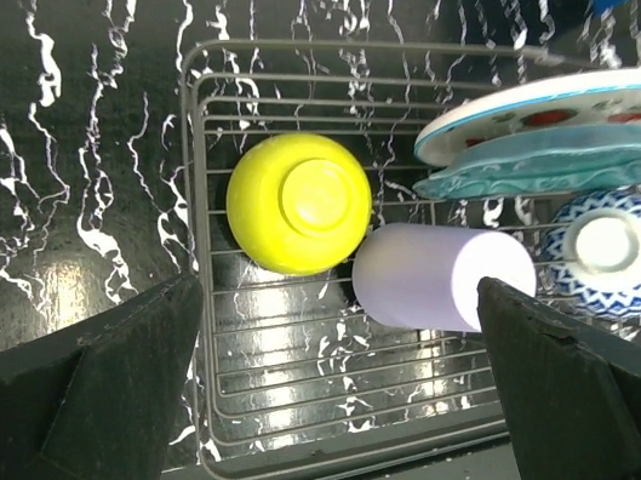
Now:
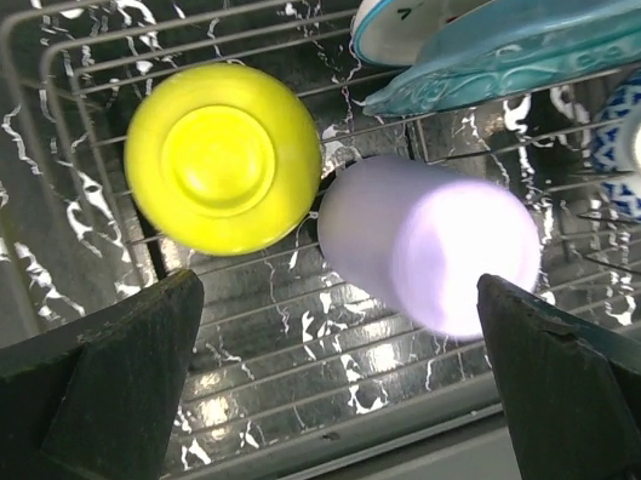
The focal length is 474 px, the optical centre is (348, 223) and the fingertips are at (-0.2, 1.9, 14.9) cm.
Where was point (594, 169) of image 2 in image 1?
[545, 260]
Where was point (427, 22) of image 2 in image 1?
[455, 139]
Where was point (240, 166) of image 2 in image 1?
[331, 204]
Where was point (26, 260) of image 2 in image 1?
[113, 252]
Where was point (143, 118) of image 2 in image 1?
[264, 157]
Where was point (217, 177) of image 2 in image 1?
[314, 209]
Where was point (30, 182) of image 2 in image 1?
[135, 190]
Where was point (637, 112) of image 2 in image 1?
[578, 222]
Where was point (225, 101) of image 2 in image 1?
[329, 158]
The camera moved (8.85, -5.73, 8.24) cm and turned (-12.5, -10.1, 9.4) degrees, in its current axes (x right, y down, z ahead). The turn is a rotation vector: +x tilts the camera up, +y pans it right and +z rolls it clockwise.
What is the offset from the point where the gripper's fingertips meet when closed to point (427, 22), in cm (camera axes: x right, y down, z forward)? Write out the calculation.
Same point in image 1: (455, 139)
Lens distortion: small
Without the rotation = (455, 139) rotated by (12.5, 10.1, -9.4) degrees = (532, -9)
Disparity in x = 532 − 427 = 105 px
Pixels from centre = 532 − 348 = 184 px
Depth = (focal length × move right − pixels from centre × move ahead) / disparity = (474 × 8.85 − 184 × 8.24) / 105 = (4194.9 − 1516.16) / 105 = 2678.74 / 105 = 25.5 cm
Right of the camera = (x − centre x) × depth / focal length = (427 − 348) × 25.5 / 474 = 4.2 cm
Down from the camera = (y − centre y) × depth / focal length = (22 − 223) × 25.5 / 474 = -10.8 cm
From the fingertips = (right, down, depth) − fingertips = (4.2, -10.8, 25.5) − (-0.2, 1.9, 14.9) = (4.4, -12.7, 10.6) cm
Between the fingers? no
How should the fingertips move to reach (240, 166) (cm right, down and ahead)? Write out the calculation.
Same point in image 1: (331, 204)
Lens distortion: small
Without the rotation = (331, 204) rotated by (12.5, 10.1, -9.4) degrees = (404, 94)
Disparity in x = 404 − 240 = 164 px
Pixels from centre = 404 − 348 = 56 px
Depth = (focal length × move right − pixels from centre × move ahead) / disparity = (474 × 8.85 − 56 × 8.24) / 164 = (4194.9 − 461.44) / 164 = 3733.46 / 164 = 22.8 cm
Right of the camera = (x − centre x) × depth / focal length = (240 − 348) × 22.8 / 474 = -5.2 cm
Down from the camera = (y − centre y) × depth / focal length = (166 − 223) × 22.8 / 474 = -2.7 cm
From the fingertips = (right, down, depth) − fingertips = (-5.2, -2.7, 22.8) − (-0.2, 1.9, 14.9) = (-5.0, -4.6, 7.9) cm
Between the fingers? no
